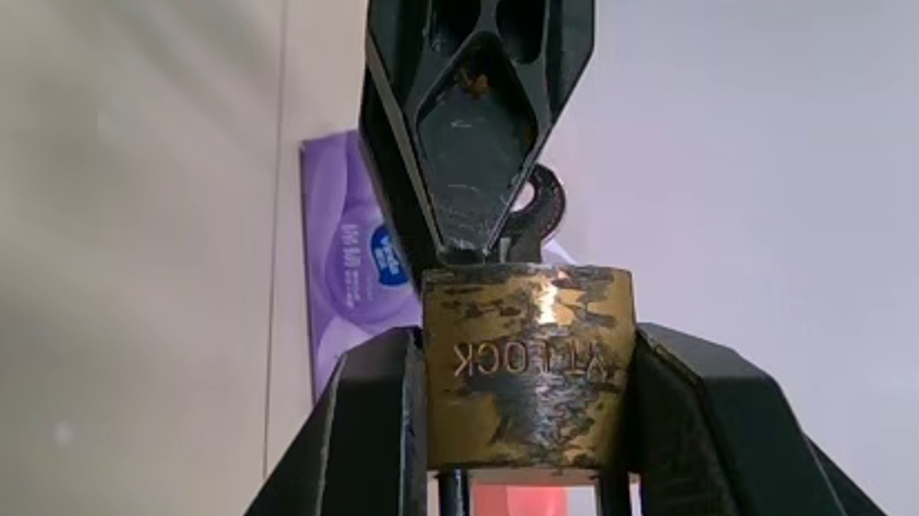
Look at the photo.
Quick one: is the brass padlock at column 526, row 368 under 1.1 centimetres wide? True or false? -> False
